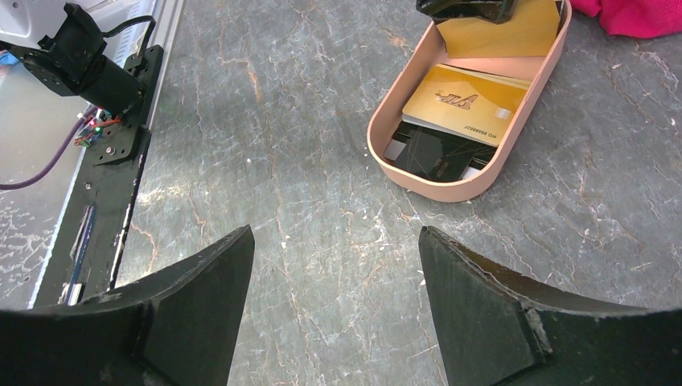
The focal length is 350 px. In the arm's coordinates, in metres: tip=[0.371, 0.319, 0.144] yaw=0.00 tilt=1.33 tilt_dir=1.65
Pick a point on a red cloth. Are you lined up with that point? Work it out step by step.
Red cloth: at (645, 19)
Spot straight below the gripper: (395, 285)
Offset right in the picture ≈ 0.205 m
Offset up in the picture ≈ 0.178 m
Picture right, in the arm's axes = (cos(yaw), sin(yaw)) = (cos(0.00), sin(0.00)) = (1.000, 0.000)
Picture up, in the arm's axes = (-sin(yaw), cos(yaw)) = (0.000, 1.000)
Move = offset right × picture right + offset up × picture up = 0.205 × (1.000, 0.000) + 0.178 × (0.000, 1.000) = (0.205, 0.178) m
Target = tip + move = (0.371, 0.319) + (0.205, 0.178) = (0.576, 0.497) m
Distance to move = √(0.205² + 0.178²) = 0.271 m
Lined up (within 0.02 m)? 0.271 ≥ 0.02, so no
